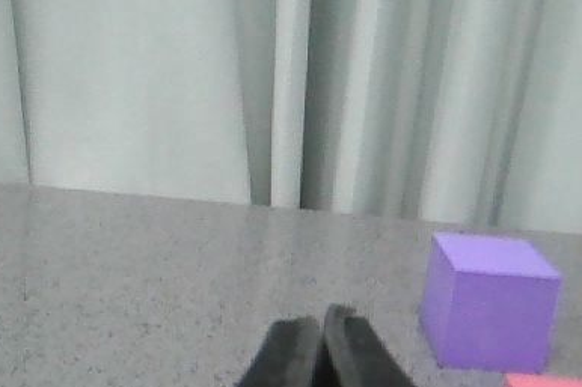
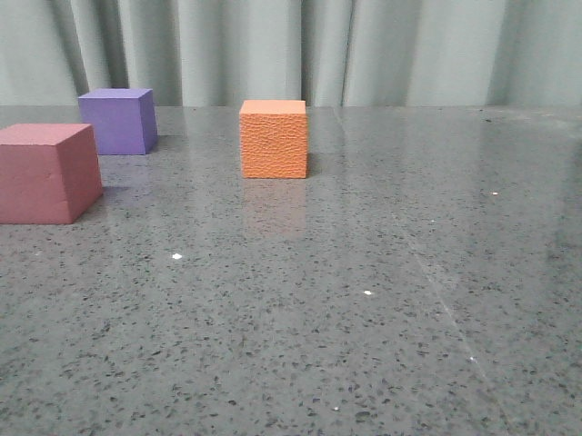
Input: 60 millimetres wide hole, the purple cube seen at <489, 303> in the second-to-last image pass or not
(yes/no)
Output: no
